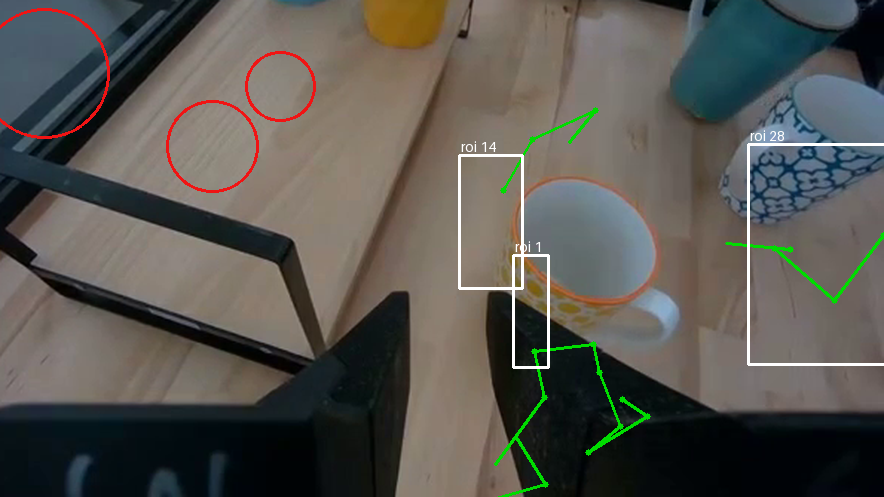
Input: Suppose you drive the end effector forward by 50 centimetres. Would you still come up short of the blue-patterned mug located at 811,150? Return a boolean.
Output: false
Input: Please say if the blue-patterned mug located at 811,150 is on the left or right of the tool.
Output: To line up with the blue-patterned mug located at 811,150, the gripper must shift right.
